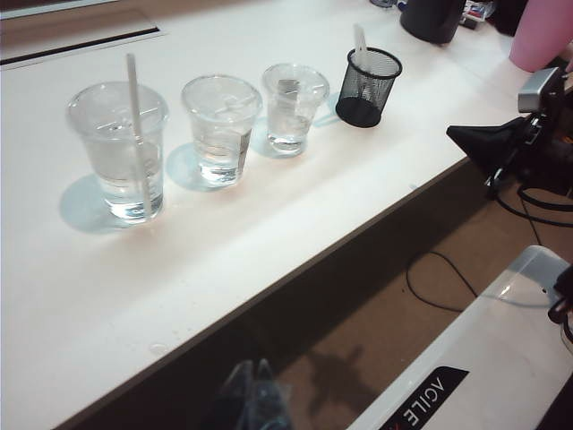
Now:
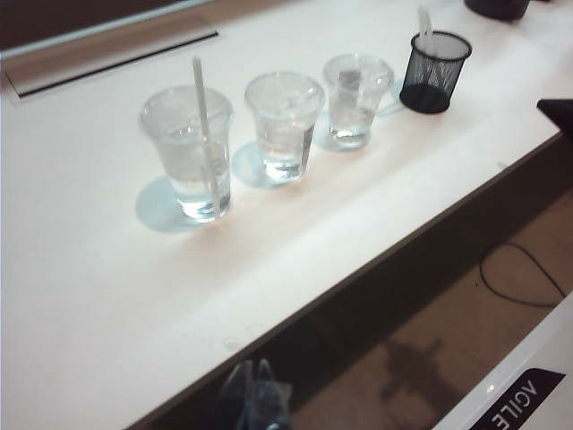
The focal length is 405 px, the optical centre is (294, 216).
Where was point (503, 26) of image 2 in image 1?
[433, 48]
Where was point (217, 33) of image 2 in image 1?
[157, 29]
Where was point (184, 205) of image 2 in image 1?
[113, 205]
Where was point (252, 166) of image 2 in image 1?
[188, 168]
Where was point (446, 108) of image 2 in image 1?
[377, 122]
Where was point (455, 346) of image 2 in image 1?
[381, 347]
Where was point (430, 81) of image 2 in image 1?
[363, 96]
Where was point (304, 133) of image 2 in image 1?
[241, 137]
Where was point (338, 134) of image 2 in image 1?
[276, 141]
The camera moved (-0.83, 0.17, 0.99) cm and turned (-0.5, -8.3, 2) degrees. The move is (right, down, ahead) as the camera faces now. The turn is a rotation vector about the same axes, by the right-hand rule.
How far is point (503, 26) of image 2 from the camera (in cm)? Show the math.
Same point in image 1: (433, 48)
Lens distortion: small
Corrected for the turn = (433, 48) rotated by (0.5, 8.3, -2) degrees = (497, 27)
Shift in x = 497 − 503 = -6 px, too small to triangulate
Depth ≈ 87.6 cm
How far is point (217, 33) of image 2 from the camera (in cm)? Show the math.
Same point in image 1: (157, 29)
Lens distortion: small
Corrected for the turn = (157, 29) rotated by (0.5, 8.3, -2) degrees = (213, 36)
Shift in x = 213 − 217 = -4 px, too small to triangulate
Depth ≈ 81.7 cm
